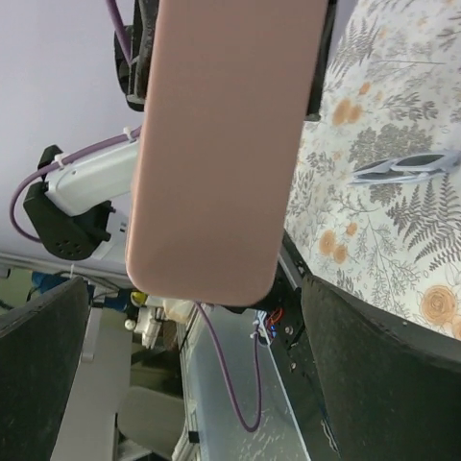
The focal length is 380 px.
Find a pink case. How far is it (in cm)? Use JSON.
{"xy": [233, 62], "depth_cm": 15.1}
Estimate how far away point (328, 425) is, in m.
0.476
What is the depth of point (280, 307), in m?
0.647
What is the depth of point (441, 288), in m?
0.373
